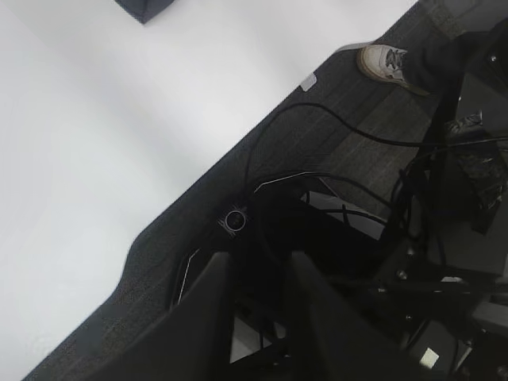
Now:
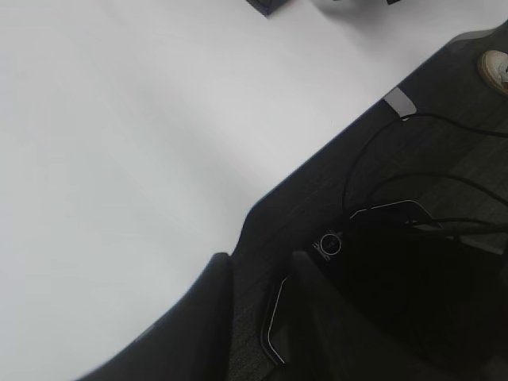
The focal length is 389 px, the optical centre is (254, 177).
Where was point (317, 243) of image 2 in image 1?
[223, 220]
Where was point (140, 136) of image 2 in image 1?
out of view
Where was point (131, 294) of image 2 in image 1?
[4, 347]
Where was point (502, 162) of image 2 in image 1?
[389, 129]
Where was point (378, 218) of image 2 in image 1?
[280, 191]
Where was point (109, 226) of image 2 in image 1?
out of view
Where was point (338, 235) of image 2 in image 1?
[243, 210]
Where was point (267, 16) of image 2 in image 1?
[143, 24]
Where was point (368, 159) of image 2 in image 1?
[272, 130]
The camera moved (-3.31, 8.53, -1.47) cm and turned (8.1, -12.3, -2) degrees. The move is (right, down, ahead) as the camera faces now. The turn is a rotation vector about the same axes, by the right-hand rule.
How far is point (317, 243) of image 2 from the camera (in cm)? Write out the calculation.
Same point in image 1: (223, 220)
Lens distortion: small
With the camera's turn undone = (223, 220) rotated by (-8.1, 12.3, 2) degrees = (305, 278)
Parallax in y = 278 − 243 = 35 px
Pixels from centre = 278 − 177 = 101 px
Depth = (focal length × move down − pixels from centre × move ahead) / parallax = (389 × 8.53 − 101 × (-1.47)) / 35 = (3318.17 − (-148.47)) / 35 = 3466.64 / 35 = 99.0 cm
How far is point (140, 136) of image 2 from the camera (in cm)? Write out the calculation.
Same point in image 1: out of view, so can't triangulate
Depth ≈ 42.4 cm
